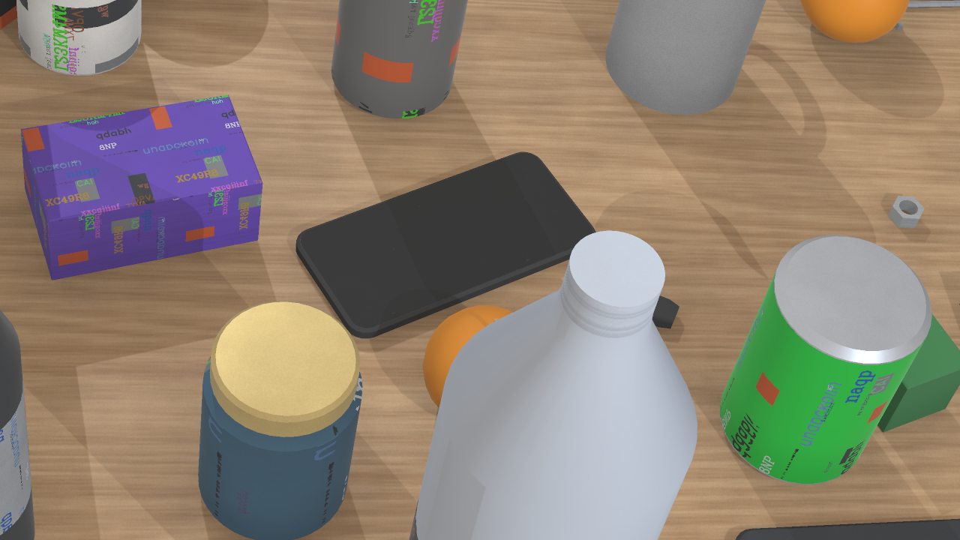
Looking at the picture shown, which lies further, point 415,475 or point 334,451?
point 415,475

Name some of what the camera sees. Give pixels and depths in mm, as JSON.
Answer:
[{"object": "can", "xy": [823, 358], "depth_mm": 831}, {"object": "jar", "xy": [278, 421], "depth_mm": 770}]

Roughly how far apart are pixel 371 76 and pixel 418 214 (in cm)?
8.1

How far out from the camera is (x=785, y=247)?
1006 millimetres

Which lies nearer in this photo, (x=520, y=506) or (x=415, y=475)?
(x=520, y=506)

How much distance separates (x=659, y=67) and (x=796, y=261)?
0.703 ft

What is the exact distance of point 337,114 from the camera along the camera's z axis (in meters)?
1.019

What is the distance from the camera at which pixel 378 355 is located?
92.2 cm

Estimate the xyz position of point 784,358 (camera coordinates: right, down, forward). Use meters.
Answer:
(0.139, 0.040, 0.848)

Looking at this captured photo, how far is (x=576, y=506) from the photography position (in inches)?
23.70

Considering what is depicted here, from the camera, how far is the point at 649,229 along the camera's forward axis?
0.999m

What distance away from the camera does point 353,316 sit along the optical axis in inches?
36.39

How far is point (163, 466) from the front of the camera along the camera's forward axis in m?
0.865

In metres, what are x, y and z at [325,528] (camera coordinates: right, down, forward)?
(-0.071, 0.119, 0.857)

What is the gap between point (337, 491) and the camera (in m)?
0.838

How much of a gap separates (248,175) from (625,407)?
0.378 metres

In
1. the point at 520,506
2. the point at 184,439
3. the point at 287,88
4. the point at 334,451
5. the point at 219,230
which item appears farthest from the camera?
the point at 287,88

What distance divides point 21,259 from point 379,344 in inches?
7.23
